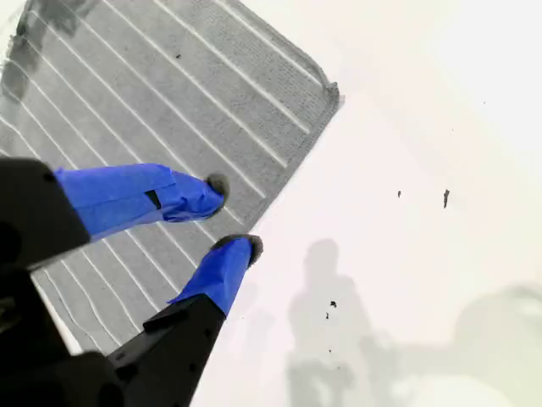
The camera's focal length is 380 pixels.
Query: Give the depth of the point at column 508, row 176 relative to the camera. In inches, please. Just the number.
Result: 7.2
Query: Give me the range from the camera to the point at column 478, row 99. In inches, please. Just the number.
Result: 7.4
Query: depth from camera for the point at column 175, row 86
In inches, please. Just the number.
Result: 11.3
